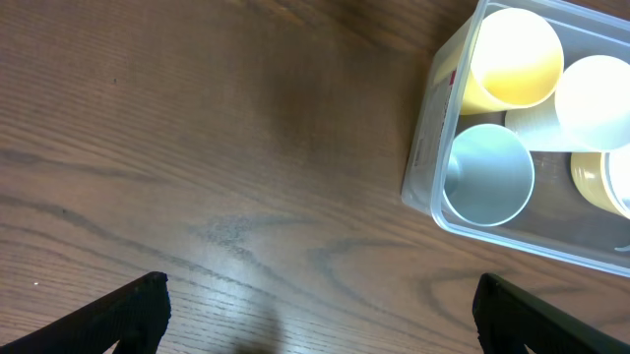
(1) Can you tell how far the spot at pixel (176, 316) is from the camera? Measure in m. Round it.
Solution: 0.30m
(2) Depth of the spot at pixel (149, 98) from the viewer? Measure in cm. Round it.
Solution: 29cm
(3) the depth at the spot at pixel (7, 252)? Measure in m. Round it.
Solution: 0.28m
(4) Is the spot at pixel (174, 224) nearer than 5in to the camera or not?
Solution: no
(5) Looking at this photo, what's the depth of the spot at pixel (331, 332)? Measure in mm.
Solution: 315mm
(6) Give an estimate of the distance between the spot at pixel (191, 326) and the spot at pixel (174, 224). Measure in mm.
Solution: 98mm
